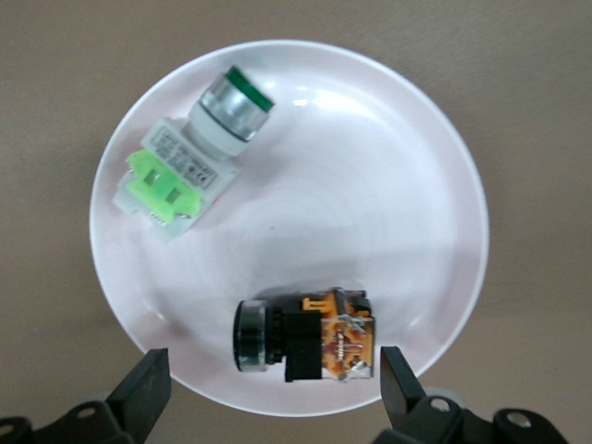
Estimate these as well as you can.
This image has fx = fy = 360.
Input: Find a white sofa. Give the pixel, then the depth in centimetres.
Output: not visible
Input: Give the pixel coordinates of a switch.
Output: <305, 338>
